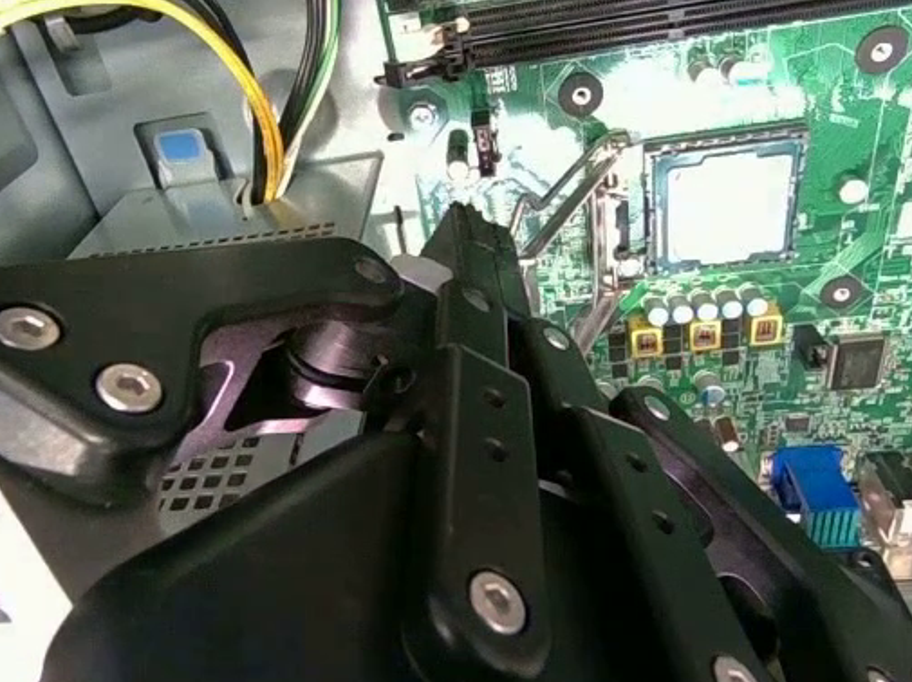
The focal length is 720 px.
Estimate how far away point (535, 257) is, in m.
0.22
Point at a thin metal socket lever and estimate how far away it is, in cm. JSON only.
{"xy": [567, 206], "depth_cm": 21.0}
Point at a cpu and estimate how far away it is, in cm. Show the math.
Pixel: (728, 210)
Endpoints: (653, 213), (795, 195)
Size in pixels = sqrt((795 - 653)^2 + (213 - 195)^2) = 143 px
True size: about 3.9 cm
Distance from the camera = focal length * true size / size in pixels = 720 * 3.9 / 143 = 19.6 cm
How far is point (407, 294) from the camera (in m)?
0.12
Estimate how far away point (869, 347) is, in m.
0.23
